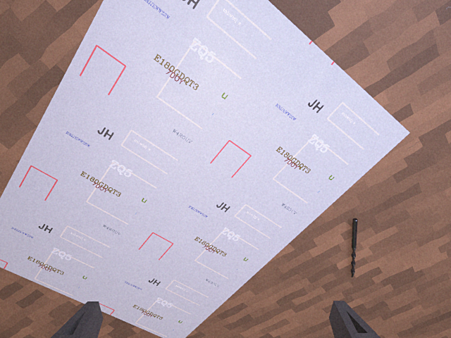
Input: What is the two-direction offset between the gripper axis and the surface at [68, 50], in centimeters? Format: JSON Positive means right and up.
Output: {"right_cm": -9.1, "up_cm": 7.2}
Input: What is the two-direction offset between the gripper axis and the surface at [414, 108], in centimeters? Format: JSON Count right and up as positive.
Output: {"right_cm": 13.5, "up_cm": 3.5}
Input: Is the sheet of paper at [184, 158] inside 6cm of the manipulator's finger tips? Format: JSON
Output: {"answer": false}
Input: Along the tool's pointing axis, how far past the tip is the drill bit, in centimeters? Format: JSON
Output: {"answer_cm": 12.2}
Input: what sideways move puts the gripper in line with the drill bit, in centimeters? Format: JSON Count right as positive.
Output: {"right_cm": 11.5}
